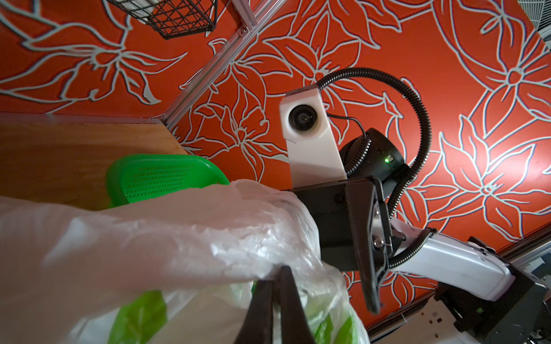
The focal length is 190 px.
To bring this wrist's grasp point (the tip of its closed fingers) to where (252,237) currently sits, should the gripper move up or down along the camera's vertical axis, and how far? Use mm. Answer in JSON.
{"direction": "up", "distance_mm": 19}

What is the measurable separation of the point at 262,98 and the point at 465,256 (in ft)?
1.851

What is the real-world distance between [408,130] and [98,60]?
0.749 meters

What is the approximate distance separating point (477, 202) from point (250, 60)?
2.637 ft

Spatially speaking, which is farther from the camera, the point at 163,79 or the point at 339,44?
the point at 339,44

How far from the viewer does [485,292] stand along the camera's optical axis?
10.56 inches

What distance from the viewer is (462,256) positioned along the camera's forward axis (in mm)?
257

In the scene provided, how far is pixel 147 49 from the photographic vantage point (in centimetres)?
40.4

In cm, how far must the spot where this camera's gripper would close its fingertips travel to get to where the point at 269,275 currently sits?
0.8

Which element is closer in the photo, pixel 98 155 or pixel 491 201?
pixel 98 155

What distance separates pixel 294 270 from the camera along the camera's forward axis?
9.4 cm

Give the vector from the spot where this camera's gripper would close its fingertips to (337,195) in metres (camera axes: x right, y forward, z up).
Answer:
(0.048, 0.065, 0.028)

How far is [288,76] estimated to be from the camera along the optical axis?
59.1cm

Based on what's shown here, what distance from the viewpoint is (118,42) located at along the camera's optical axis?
0.350 metres

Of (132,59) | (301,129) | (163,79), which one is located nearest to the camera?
(301,129)

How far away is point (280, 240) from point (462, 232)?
30.93 inches

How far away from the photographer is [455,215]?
0.599m

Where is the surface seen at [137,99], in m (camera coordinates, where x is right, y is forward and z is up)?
(-0.361, 0.490, 0.160)

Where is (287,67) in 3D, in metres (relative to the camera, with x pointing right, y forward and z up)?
(0.027, 0.586, 0.282)

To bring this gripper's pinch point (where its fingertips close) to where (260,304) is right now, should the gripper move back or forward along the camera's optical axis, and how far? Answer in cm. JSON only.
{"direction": "back", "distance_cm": 2.6}

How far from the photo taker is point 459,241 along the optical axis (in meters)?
0.281

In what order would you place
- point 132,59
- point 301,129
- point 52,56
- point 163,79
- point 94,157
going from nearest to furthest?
point 301,129, point 52,56, point 94,157, point 132,59, point 163,79

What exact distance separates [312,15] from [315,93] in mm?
542

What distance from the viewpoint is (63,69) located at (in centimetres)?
31.8

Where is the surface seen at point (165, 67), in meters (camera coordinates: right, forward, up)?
(-0.281, 0.477, 0.230)

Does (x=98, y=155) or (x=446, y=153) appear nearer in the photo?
(x=98, y=155)

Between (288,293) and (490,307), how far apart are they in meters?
0.390
